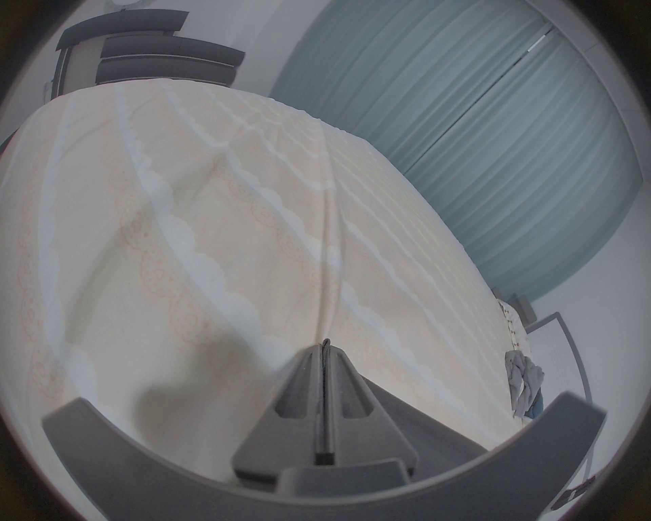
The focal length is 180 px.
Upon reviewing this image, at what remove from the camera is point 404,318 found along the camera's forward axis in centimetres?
15.7

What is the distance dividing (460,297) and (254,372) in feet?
1.34

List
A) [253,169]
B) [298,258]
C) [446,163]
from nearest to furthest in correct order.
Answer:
1. [298,258]
2. [253,169]
3. [446,163]

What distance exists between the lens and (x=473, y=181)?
3.206 ft

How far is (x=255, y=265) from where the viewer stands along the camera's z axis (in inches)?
3.93

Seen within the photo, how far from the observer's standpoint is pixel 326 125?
52.7cm

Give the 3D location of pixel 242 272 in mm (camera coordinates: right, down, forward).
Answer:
(-45, 7, 92)

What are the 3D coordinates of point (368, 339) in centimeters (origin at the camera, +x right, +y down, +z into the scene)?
(3.2, 5.7, 11.9)

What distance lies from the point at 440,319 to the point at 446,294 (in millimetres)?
85

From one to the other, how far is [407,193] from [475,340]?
538 millimetres

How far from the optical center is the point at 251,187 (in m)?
0.13

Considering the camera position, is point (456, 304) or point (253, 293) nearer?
point (253, 293)

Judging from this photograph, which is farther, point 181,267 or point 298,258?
point 298,258

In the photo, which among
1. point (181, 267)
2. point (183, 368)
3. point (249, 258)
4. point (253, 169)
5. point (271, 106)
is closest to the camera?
point (183, 368)

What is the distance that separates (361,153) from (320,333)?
0.63m

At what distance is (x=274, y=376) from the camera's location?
74mm

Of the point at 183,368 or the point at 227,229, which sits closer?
the point at 183,368

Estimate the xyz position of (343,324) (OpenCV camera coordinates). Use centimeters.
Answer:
(1.2, 4.3, 11.4)

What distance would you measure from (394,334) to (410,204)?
484 millimetres

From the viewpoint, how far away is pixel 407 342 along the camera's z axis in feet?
0.46

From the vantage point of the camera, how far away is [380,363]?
11.3 cm

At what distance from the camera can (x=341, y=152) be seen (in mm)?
381

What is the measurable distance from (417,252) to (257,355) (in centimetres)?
28.5
